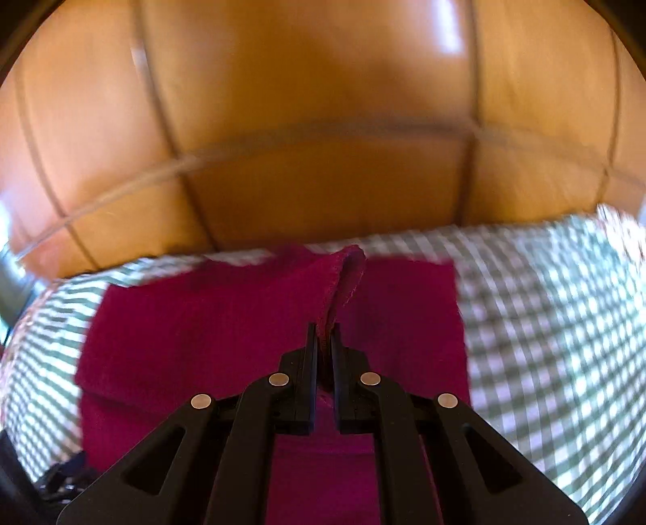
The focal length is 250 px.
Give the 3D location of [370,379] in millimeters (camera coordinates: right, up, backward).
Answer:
(15, -35, -74)

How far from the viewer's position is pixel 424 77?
19.9 cm

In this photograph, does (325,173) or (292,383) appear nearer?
(292,383)

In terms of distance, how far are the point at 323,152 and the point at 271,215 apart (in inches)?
4.59

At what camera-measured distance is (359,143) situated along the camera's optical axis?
26.6 centimetres

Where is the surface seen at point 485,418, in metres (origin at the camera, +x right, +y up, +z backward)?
(0.131, -0.120, -0.145)

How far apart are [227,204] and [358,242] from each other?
194 mm

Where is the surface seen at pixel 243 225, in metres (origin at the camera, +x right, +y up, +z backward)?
(-0.121, 0.067, -0.354)

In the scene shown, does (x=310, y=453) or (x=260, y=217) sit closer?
(x=310, y=453)

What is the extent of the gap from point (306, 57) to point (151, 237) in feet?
1.252

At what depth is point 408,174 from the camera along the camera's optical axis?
292mm

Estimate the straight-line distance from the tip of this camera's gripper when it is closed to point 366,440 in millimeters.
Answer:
92

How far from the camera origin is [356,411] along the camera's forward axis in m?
0.065

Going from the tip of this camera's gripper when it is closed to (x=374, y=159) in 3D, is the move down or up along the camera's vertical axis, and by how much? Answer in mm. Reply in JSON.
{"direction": "up", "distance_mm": 172}

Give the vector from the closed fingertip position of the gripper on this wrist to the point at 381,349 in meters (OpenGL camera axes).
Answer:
(0.043, -0.023, -0.053)

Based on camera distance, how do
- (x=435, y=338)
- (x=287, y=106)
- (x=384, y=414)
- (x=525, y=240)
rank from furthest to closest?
1. (x=525, y=240)
2. (x=287, y=106)
3. (x=435, y=338)
4. (x=384, y=414)

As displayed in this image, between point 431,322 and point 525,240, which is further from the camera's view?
point 525,240

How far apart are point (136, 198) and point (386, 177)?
0.387 m

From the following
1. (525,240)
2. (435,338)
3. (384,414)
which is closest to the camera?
(384,414)

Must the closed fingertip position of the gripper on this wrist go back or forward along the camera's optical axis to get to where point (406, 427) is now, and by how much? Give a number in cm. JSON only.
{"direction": "back", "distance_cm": 7.6}

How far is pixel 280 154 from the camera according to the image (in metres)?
0.278

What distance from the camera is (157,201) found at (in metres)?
0.319

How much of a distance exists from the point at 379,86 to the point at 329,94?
0.182 feet

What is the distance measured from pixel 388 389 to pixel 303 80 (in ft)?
0.929

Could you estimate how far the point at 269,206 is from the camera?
0.331 m

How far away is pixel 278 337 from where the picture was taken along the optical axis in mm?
199

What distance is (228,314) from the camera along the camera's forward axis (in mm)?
220
